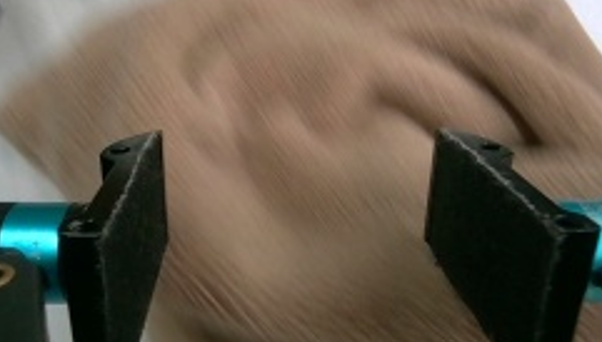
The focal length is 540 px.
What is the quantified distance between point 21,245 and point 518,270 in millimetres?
69

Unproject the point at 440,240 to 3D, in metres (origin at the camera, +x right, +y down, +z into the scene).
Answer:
(0.027, 0.014, 0.110)

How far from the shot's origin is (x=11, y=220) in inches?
2.88

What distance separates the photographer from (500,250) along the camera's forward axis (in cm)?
8.4

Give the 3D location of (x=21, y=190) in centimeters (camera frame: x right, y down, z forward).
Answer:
(-12.2, 0.9, 22.5)

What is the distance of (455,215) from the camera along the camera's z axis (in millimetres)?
100

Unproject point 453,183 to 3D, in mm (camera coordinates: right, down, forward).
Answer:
(27, 2, 102)

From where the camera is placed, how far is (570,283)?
0.241 feet

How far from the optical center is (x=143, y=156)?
9.4 cm

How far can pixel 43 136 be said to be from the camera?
0.746ft

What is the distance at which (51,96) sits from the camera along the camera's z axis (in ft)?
0.76

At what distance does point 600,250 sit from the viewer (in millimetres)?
77

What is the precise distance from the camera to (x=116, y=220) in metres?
0.07
